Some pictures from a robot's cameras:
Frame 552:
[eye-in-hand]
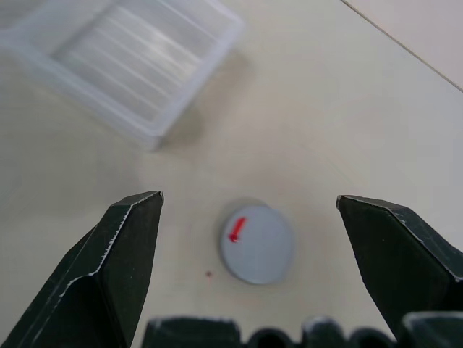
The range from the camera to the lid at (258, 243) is seventeen centimetres.
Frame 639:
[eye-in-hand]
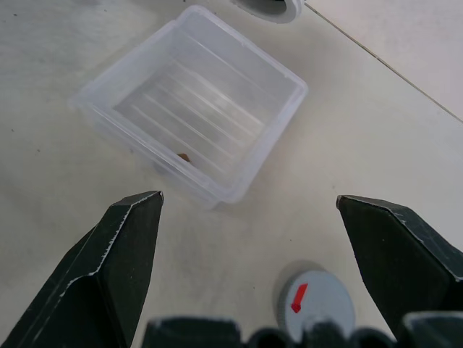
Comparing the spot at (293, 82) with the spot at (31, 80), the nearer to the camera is the spot at (31, 80).
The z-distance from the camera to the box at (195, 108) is twenty centimetres.
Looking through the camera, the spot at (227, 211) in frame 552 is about eighteen centimetres away.
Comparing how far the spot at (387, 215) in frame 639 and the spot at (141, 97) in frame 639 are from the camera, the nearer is the spot at (387, 215) in frame 639.
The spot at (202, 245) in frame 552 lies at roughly seventeen centimetres from the camera.
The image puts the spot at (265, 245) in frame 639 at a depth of seventeen centimetres.
